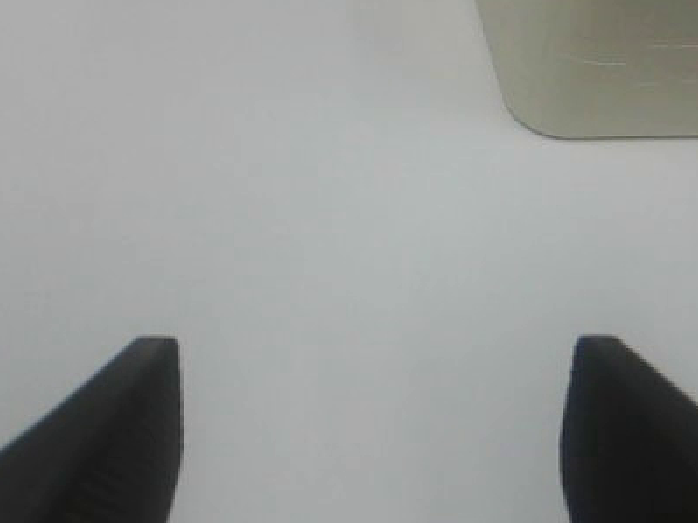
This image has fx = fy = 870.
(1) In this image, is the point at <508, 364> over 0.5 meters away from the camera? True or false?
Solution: False
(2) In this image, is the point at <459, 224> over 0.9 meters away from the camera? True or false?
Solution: False
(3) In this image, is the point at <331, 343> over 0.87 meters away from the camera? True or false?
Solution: False
